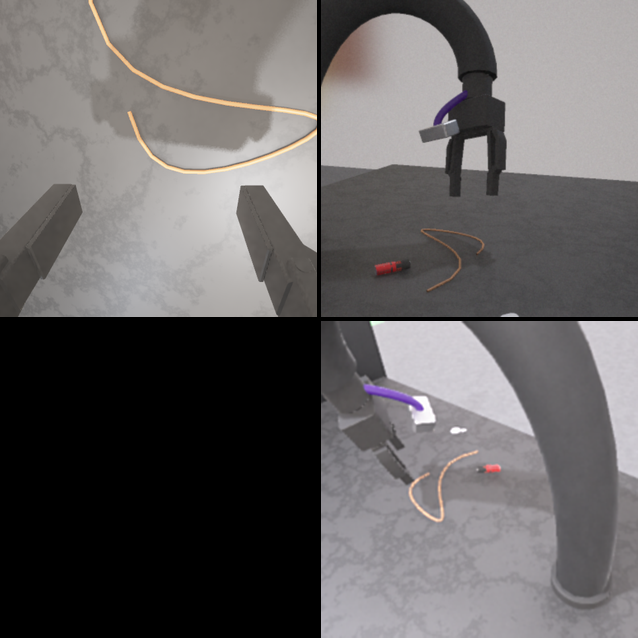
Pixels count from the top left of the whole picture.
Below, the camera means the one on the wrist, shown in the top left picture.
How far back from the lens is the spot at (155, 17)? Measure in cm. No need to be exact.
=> 17 cm
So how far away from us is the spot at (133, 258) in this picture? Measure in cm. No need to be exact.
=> 23 cm
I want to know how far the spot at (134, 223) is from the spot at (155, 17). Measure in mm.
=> 182 mm
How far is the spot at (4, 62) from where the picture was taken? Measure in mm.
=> 224 mm
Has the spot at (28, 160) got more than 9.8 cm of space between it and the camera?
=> yes
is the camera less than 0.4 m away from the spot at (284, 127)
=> yes
